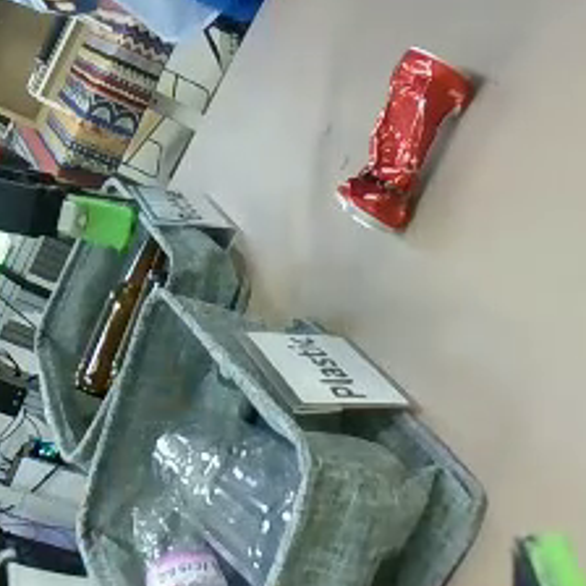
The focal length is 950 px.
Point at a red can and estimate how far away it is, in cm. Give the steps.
Location: (427, 90)
Edge pixels: (364, 220), (444, 61)
Span in pixels = √((444 − 364)² + (220 − 61)²) = 178 px
True span ≈ 12.1 cm
Depth = focal length × true span ÷ span in pixels = 950 × 12.1 ÷ 178 = 64.6 cm
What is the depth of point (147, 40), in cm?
220.2
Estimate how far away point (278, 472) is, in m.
0.667
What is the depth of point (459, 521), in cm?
48.8
